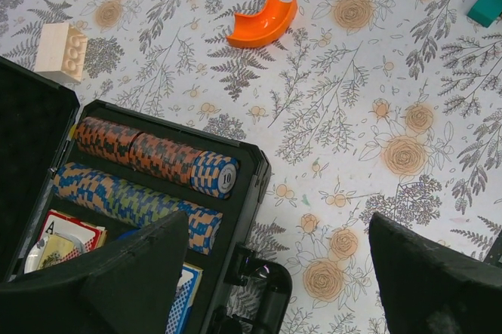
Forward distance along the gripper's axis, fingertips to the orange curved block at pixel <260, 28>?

Something like 0.281 metres.

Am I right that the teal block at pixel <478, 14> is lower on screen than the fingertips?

No.

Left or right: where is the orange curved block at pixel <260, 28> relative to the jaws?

Going by the photo, left.

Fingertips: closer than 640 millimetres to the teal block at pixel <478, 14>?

Yes

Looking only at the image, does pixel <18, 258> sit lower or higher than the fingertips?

In the image, pixel <18, 258> appears lower than the fingertips.

